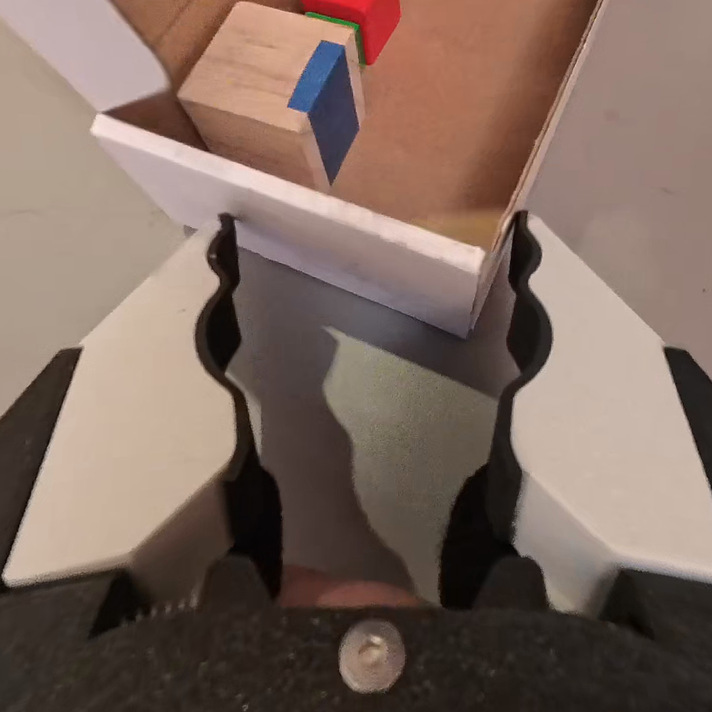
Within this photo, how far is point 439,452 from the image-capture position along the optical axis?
0.156 m

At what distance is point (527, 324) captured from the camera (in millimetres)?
103

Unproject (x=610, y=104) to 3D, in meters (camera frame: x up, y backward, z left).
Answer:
(0.088, -0.175, -0.089)

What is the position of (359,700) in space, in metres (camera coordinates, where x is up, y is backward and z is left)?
(-0.029, -0.052, -0.001)

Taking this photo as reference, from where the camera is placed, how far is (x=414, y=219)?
17.4cm

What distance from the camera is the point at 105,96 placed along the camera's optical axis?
0.485 ft

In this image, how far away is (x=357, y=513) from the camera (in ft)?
0.511

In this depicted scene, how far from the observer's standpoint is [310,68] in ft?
0.469

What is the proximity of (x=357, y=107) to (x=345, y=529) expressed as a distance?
128 millimetres

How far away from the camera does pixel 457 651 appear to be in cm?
5.4

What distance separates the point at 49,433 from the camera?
3.17 inches

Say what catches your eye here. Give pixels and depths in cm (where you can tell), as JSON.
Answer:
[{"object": "green cube", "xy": [319, 17]}, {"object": "open mailer box", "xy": [435, 132], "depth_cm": 18.0}]

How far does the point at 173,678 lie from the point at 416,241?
87 mm

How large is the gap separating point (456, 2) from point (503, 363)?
14.3cm

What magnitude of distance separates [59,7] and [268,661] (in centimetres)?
14.8
